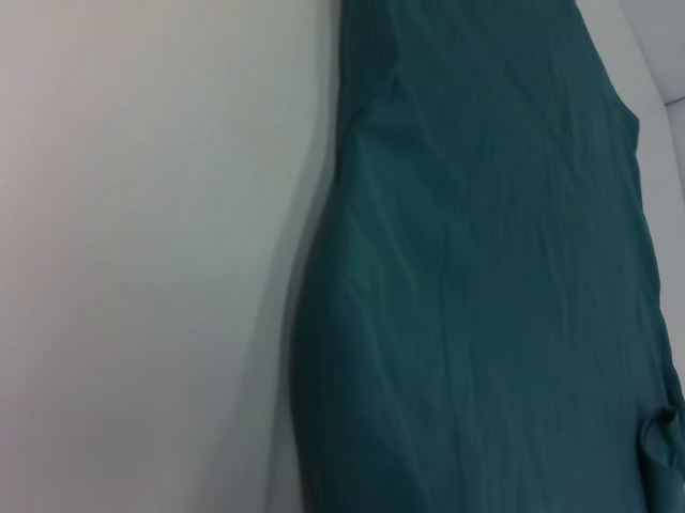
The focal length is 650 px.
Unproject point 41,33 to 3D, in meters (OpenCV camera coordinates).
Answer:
(-0.071, -0.055, 0.158)

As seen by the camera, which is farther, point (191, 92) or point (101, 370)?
point (191, 92)

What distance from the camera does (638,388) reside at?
0.521 m

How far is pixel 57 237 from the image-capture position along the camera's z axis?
0.491ft

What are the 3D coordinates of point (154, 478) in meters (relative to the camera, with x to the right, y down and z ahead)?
(-0.042, 0.051, 0.154)

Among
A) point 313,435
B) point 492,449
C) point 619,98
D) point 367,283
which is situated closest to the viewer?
point 313,435

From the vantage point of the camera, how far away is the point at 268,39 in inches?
9.14

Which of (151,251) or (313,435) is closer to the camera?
(151,251)

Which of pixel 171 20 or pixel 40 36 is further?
pixel 171 20

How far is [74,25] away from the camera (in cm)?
16.7

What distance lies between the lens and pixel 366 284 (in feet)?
0.773

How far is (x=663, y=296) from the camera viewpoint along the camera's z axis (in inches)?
27.94

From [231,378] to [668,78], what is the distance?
3.722 ft

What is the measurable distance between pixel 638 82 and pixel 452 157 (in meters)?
0.749

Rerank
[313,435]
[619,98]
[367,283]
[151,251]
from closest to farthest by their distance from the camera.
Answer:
[151,251] → [313,435] → [367,283] → [619,98]

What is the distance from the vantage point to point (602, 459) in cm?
40.7

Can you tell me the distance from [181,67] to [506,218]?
234mm

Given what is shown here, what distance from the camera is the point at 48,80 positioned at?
0.157 meters

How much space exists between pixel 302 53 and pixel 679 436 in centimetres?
45.5

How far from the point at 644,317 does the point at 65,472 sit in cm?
56.7

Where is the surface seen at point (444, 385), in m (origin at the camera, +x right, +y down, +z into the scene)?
(0.045, 0.051, 0.267)

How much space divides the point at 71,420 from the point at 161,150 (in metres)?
0.076

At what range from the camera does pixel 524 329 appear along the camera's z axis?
0.356 meters
